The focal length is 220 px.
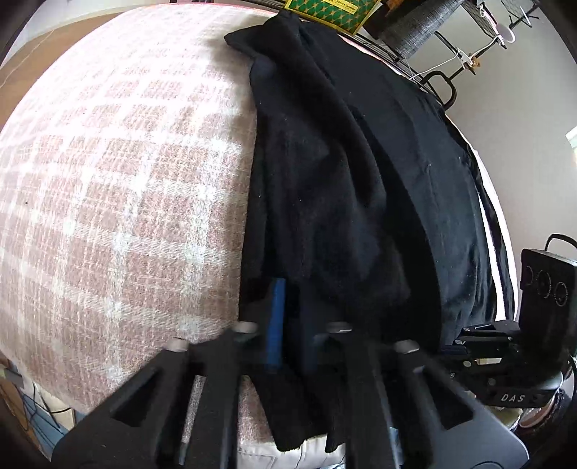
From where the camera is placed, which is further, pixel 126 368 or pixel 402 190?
pixel 402 190

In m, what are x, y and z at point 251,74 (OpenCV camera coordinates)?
(-0.038, -0.149, 0.176)

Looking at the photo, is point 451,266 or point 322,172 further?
point 451,266

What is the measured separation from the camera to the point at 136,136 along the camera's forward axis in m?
0.14

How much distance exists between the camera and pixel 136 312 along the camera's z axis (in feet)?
0.34

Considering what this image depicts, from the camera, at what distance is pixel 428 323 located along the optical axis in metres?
0.15

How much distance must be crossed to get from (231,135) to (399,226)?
15.6 cm

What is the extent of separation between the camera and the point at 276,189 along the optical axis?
0.483 ft

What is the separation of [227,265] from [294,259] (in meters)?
0.04

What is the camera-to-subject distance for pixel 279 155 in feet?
0.51

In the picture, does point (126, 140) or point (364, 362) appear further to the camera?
point (126, 140)

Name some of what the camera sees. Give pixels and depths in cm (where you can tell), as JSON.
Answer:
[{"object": "yellow-green box", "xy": [332, 11]}, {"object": "pink checked bedspread", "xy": [119, 201], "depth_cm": 11.7}, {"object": "large black knitted garment", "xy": [346, 180], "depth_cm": 15.9}]

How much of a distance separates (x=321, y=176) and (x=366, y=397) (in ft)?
0.46

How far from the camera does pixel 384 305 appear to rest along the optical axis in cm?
14.5

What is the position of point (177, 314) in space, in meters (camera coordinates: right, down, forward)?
(-0.067, 0.051, 0.112)

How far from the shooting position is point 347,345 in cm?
6.6

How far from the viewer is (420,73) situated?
1033 millimetres

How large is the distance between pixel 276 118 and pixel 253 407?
214mm
